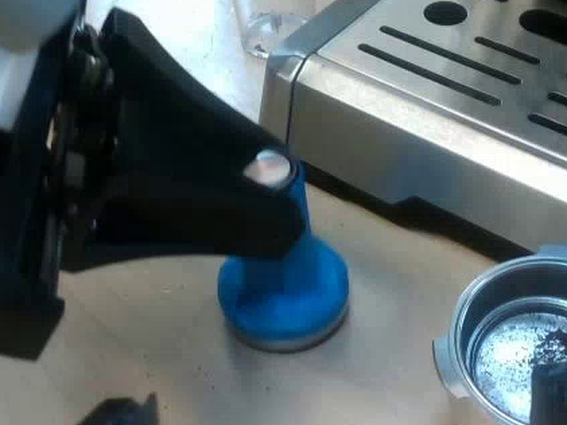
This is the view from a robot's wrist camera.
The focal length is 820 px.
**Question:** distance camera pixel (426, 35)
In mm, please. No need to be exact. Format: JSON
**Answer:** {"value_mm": 347}

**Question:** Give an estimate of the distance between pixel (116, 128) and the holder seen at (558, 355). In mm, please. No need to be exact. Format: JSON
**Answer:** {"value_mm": 146}

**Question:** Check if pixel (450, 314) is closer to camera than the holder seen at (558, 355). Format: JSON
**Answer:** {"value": false}

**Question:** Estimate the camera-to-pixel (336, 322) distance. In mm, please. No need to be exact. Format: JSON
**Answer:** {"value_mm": 309}

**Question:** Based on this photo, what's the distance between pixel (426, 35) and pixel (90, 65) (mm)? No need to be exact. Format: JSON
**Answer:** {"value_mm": 151}

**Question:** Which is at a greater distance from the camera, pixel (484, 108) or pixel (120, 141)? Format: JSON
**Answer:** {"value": "pixel (484, 108)"}

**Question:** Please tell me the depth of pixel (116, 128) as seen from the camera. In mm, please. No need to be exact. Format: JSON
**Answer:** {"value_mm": 227}

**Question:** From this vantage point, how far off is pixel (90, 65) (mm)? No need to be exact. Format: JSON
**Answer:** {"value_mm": 257}

